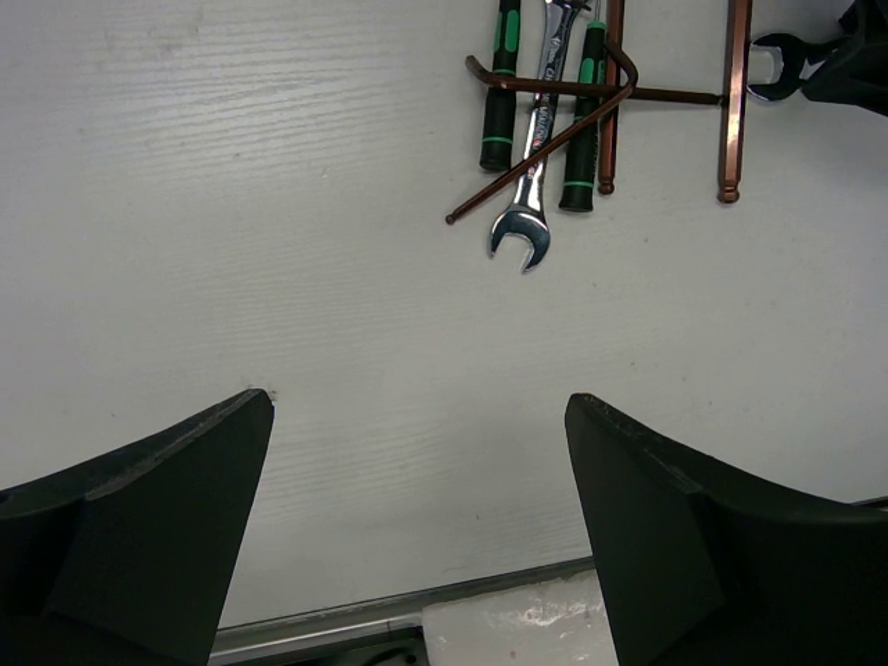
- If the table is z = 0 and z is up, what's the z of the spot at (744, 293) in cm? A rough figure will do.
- 0 centimeters
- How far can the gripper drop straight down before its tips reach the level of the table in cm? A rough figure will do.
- 16 centimeters
